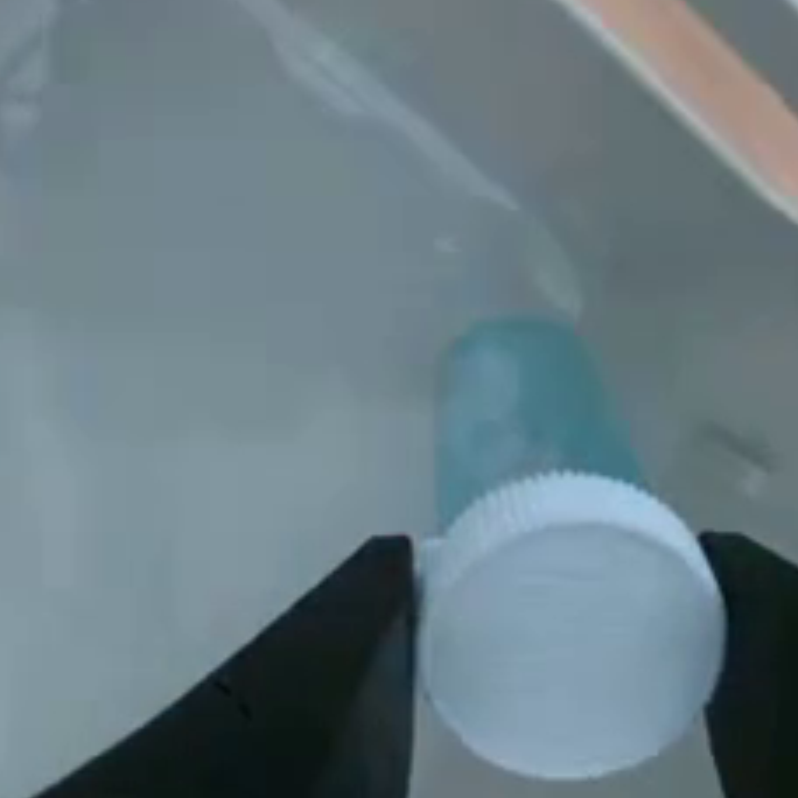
- How far back from the lens is the round white cap seen at x=568, y=593?
- ~9.1 centimetres
- Does a 4.4 centimetres opening suffice to grasp the round white cap seen at x=568, y=593 across its width? True or false?
- true
- From where this photo was taken, how far away is the pale grey rectangular plastic bin seen at x=159, y=82?
- ~14.8 centimetres
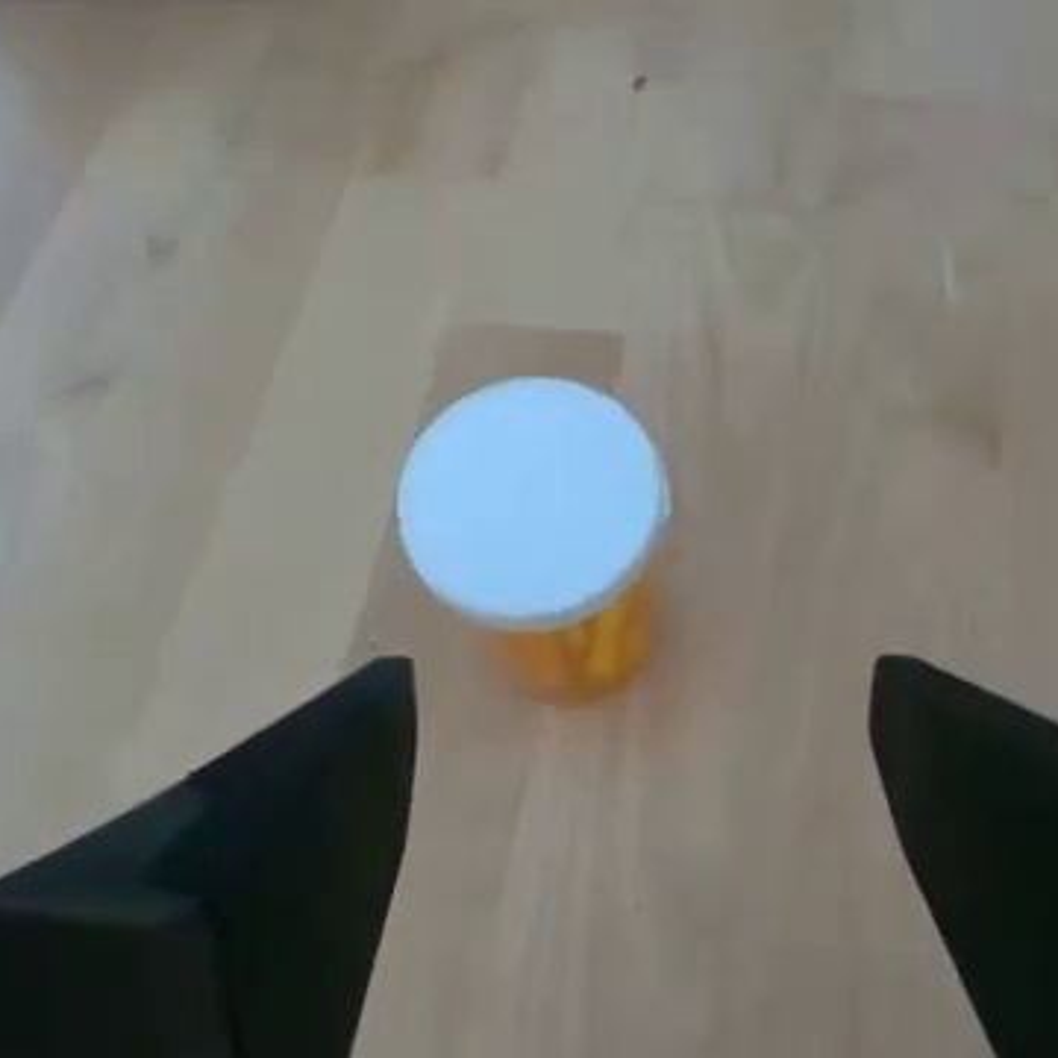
- How far back from the lens is the white cap seen at x=533, y=483?
- ~15.9 centimetres
- Does a 2 centimetres opening suffice to grasp the white cap seen at x=533, y=483 across its width? True or false?
- false
